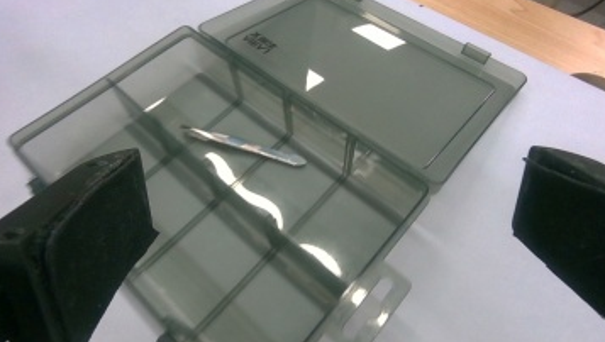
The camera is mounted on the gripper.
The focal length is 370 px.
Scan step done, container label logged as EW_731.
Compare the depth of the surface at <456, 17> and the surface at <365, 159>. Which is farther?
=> surface at <456, 17>
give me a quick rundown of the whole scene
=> An open, smoky-grey plastic case with dividers sits on a light-coloured surface, and a slim patterned tool lies inside it. Black gripper fingers come in from the left and right edges. A strip of wood-toned surface shows at the top right.
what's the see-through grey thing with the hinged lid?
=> an open plastic storage box
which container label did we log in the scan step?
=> The logged container label was EW_731.
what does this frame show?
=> A translucent grey plastic box lies open on a pale surface with a slim, pointed item inside, between two black gripper fingers.
